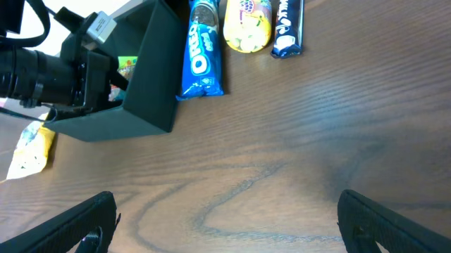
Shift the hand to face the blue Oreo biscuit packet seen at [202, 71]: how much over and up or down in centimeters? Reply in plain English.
Move 2.7 cm to the left and 1.5 cm up to align with the blue Oreo biscuit packet seen at [202, 71].

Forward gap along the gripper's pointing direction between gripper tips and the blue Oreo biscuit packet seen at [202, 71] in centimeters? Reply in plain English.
It's 21.0 cm.

